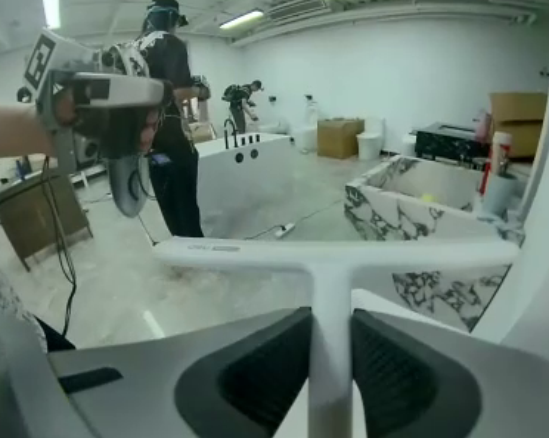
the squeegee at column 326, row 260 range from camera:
0.11 meters
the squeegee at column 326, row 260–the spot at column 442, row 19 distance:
4.13 meters
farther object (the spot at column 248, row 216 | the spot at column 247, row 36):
the spot at column 247, row 36
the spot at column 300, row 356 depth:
0.10 meters
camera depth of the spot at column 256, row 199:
2.49 meters
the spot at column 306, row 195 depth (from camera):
2.46 meters
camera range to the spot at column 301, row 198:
2.41 meters
